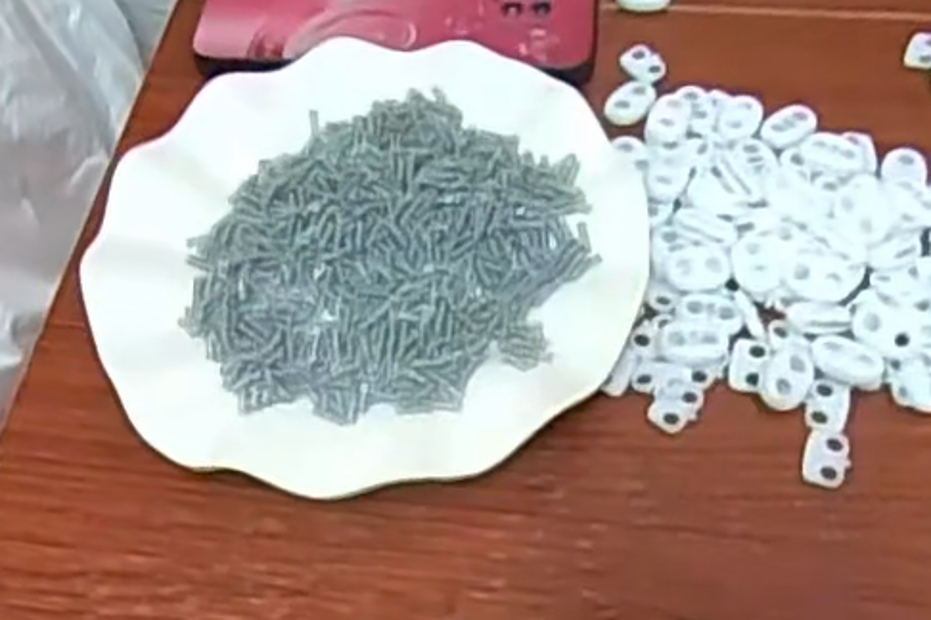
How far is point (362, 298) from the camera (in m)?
0.385
